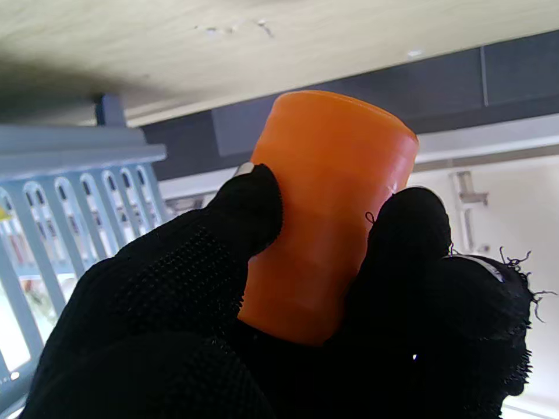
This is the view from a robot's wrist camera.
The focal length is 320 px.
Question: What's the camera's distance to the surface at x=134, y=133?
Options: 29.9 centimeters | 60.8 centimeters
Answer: 29.9 centimeters

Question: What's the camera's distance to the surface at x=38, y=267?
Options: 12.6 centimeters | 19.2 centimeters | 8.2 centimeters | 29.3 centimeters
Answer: 19.2 centimeters

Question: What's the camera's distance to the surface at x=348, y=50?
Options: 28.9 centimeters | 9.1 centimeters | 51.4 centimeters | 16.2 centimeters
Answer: 28.9 centimeters

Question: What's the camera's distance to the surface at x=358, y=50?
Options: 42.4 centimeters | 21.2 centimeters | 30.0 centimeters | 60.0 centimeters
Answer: 30.0 centimeters

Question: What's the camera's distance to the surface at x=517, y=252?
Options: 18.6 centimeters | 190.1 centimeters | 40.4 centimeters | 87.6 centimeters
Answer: 40.4 centimeters

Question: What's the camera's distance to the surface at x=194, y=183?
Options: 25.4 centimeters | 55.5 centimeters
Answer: 55.5 centimeters

